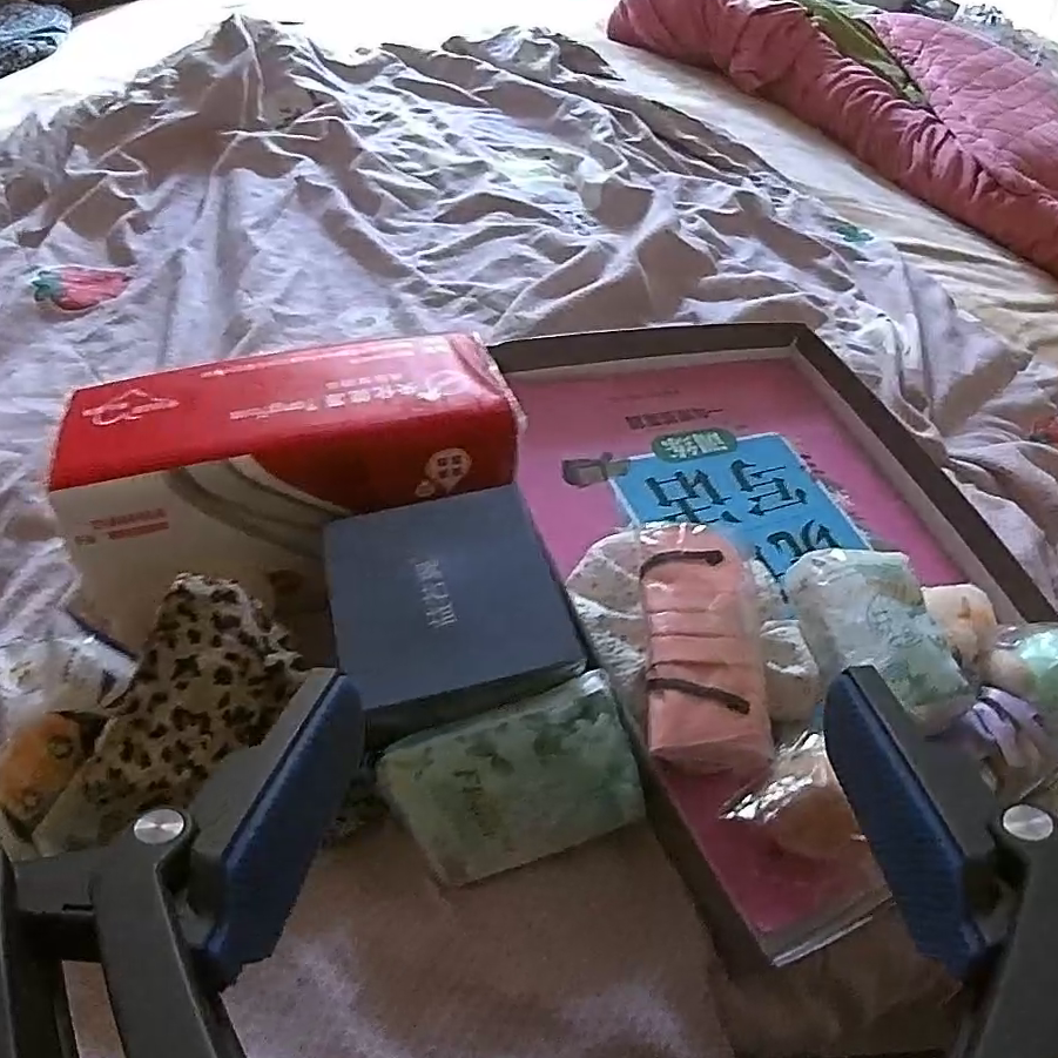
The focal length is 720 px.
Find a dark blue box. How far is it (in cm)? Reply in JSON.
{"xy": [446, 602], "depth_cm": 22.6}
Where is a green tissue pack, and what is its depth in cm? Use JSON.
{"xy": [513, 777], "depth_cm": 20.6}
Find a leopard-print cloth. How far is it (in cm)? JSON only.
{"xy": [182, 698], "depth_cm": 18.1}
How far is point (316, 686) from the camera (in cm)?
10.6
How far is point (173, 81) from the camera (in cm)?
52.9
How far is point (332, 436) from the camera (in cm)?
23.6
